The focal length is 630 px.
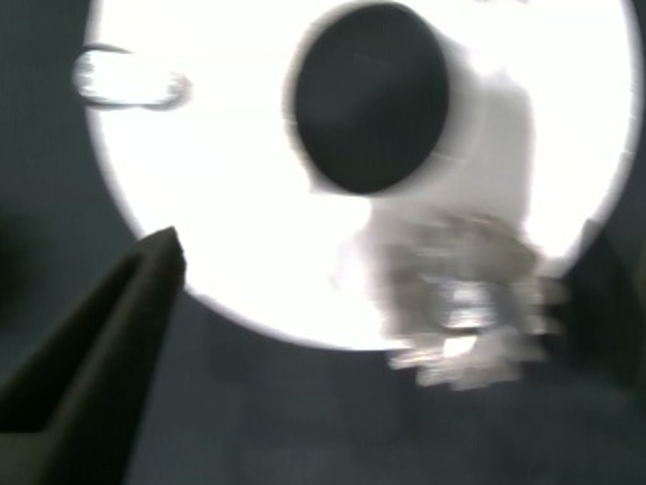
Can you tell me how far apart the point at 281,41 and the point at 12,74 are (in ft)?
0.250

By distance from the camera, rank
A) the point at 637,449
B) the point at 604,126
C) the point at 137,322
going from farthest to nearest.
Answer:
the point at 637,449 > the point at 604,126 > the point at 137,322

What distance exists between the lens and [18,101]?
18.0cm

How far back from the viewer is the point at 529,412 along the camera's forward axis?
185mm

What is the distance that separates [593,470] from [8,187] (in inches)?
7.67

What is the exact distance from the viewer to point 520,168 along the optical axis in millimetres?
166

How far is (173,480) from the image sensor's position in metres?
0.197

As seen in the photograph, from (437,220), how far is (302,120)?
1.80 inches

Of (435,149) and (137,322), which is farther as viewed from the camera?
(435,149)

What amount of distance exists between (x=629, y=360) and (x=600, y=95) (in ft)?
0.260

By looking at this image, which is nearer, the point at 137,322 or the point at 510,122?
the point at 137,322

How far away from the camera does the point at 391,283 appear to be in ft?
0.553

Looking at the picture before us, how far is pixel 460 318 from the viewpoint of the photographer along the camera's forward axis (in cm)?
15.2

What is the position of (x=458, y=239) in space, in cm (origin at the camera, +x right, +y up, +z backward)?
(3.5, 0.1, -15.9)

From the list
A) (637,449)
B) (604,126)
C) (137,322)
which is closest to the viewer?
(137,322)

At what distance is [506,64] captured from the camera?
0.534 ft

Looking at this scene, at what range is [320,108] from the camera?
0.564 ft

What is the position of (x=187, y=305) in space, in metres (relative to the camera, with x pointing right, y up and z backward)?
(-0.040, -0.019, -0.187)

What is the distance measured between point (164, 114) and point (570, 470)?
6.31 inches

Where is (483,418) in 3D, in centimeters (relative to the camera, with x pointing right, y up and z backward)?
(4.9, -5.4, -18.7)

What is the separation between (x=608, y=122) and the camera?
0.532 feet

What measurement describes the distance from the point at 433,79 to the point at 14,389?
0.416ft
